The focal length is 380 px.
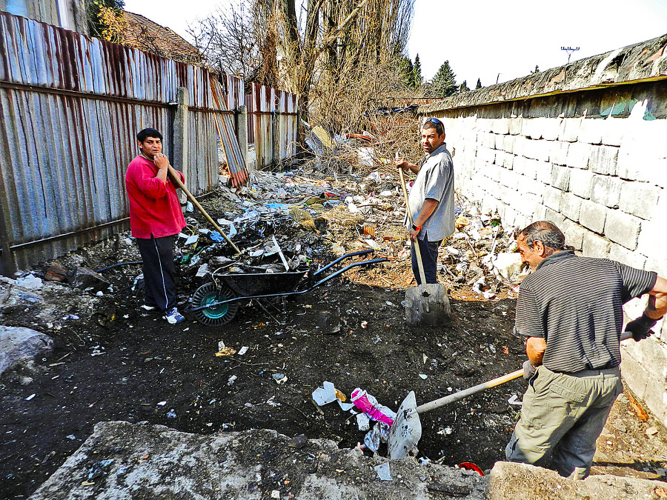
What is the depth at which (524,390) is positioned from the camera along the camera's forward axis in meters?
3.25

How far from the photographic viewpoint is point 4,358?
10.1 feet

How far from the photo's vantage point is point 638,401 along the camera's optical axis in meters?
3.00

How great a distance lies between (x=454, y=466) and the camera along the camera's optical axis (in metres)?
2.57

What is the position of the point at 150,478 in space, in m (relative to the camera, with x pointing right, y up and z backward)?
(-0.96, -1.20, -2.00)

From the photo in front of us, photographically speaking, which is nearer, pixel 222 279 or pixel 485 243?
pixel 222 279

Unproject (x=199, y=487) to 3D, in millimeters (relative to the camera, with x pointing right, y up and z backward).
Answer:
(-687, -1218, -1959)

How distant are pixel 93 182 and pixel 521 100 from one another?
5.91 meters

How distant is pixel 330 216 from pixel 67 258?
14.7 ft

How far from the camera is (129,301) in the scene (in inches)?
175

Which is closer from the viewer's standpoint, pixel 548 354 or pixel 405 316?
pixel 548 354

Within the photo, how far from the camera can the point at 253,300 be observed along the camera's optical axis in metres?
4.30

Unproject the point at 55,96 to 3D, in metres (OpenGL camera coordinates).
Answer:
(-3.14, 1.73, -4.31)

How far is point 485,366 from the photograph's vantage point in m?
3.57

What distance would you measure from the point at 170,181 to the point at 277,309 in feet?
6.03

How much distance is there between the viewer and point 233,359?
356 cm

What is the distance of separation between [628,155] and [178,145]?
6.39 metres

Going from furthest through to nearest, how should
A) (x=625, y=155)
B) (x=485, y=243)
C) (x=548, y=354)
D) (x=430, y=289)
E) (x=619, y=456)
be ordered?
(x=485, y=243) → (x=430, y=289) → (x=625, y=155) → (x=619, y=456) → (x=548, y=354)

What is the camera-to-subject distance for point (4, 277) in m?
3.84

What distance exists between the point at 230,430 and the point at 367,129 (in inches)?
470

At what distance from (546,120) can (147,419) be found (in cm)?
533

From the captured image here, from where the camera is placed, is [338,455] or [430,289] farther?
[430,289]

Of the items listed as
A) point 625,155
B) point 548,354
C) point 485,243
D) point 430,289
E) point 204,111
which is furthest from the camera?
point 204,111
